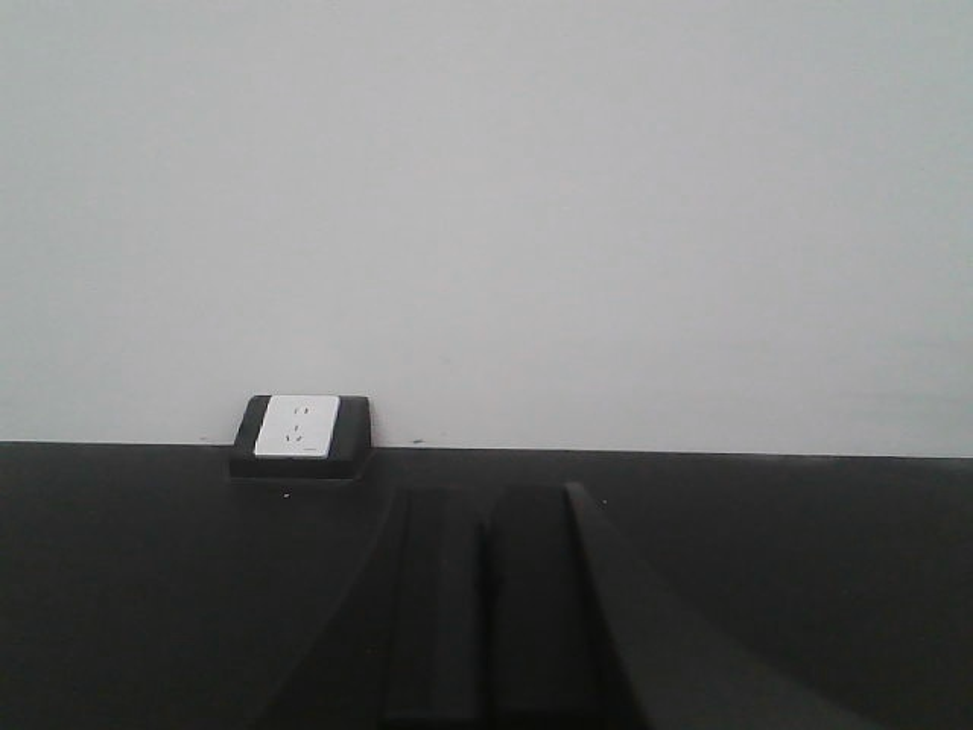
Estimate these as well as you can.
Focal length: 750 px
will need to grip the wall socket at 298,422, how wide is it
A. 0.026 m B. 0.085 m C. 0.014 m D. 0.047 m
B
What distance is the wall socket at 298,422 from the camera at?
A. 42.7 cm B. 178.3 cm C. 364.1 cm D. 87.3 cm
D
